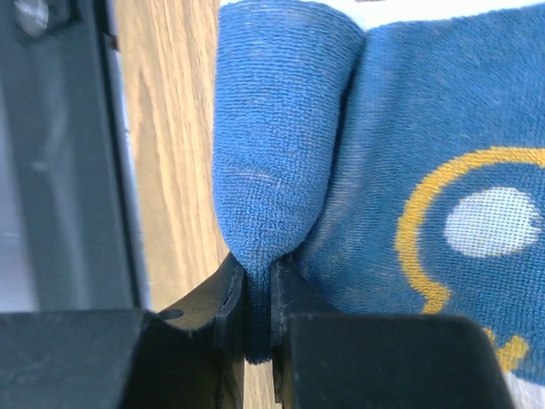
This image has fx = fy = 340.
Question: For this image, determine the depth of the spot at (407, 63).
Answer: ~11.9 centimetres.

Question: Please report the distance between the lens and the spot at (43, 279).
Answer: ~28.0 centimetres.

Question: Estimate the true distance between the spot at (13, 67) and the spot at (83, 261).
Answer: ~16.3 centimetres.

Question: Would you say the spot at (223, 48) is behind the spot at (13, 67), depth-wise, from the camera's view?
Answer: Nope.

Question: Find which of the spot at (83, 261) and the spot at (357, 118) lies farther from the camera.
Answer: The spot at (83, 261).

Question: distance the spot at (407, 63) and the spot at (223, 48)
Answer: ~6.5 centimetres.

